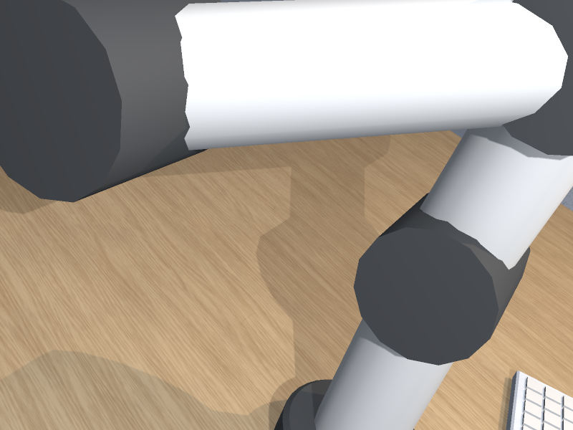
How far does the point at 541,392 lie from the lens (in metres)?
0.674

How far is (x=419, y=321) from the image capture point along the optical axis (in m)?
0.414

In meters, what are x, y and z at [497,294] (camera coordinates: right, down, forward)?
(0.118, 0.045, 0.388)

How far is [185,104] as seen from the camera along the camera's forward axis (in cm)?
29.7

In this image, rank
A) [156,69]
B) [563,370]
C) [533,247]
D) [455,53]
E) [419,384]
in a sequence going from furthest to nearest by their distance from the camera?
[533,247]
[563,370]
[419,384]
[455,53]
[156,69]

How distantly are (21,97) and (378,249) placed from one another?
218 millimetres

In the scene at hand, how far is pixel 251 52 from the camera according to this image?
0.300 meters

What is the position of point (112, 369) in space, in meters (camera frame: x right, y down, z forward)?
(-0.137, 0.122, 0.545)

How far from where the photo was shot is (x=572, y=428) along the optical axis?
0.642 m

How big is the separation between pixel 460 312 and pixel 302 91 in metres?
0.172

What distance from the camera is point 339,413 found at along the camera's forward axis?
19.20 inches

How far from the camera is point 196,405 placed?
0.542m

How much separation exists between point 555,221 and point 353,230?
421 mm

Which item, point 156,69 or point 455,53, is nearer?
point 156,69

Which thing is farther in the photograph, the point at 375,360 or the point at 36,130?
the point at 375,360

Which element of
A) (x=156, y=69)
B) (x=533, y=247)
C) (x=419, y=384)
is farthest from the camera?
(x=533, y=247)

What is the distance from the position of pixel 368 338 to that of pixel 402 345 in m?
0.039

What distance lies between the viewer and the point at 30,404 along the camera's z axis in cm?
49.3

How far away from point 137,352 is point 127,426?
7.7cm

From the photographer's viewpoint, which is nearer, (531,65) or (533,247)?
(531,65)

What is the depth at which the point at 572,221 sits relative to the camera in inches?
44.45

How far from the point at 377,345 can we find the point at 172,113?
0.234 m

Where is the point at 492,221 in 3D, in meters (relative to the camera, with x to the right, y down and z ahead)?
(0.116, 0.004, 0.389)
